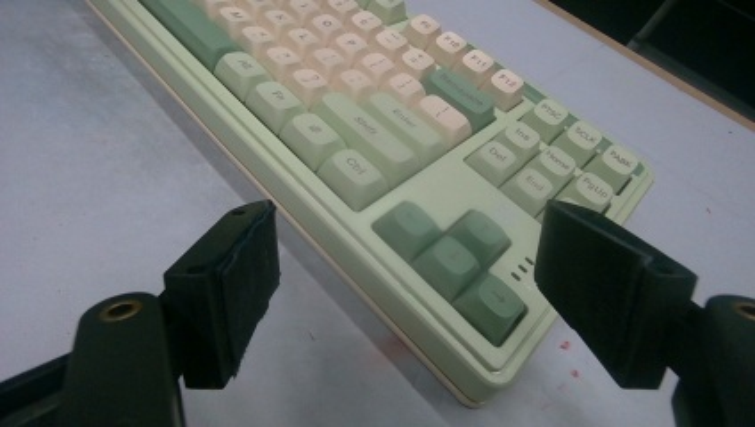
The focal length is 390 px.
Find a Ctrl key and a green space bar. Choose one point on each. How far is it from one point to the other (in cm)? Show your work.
Ctrl key: pixel (348, 171), depth ≈ 14.0 cm
Green space bar: pixel (194, 27), depth ≈ 17.3 cm
Difference in the image plane ≈ 9.9 cm
Depth difference = 17.3 − 14.0 = 3.3 cm
Distance = √(difference in the image plane² + depth difference²) = √(9.9² + 3.3²) = 10.4 cm
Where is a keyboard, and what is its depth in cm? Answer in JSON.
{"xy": [410, 152], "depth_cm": 15.4}
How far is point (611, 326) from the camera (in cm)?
7.7
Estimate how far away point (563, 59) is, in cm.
32.6
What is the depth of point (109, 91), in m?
0.174
